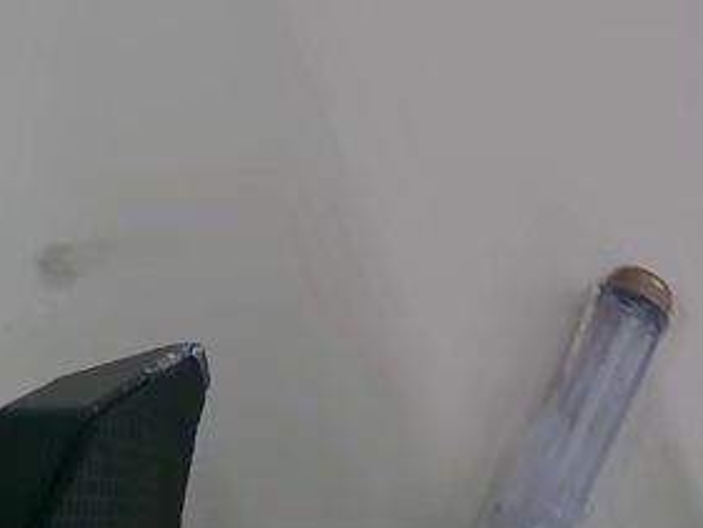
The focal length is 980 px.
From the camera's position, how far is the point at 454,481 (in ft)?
0.53

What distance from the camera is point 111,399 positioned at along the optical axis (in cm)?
8.0

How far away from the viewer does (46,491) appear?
2.67 inches

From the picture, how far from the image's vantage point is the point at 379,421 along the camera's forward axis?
169mm

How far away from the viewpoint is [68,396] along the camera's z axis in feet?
0.27

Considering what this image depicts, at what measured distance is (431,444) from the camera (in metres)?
0.17

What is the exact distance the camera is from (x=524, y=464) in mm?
163

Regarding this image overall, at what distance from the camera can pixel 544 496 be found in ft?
0.52

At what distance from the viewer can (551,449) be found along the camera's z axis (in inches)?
6.43
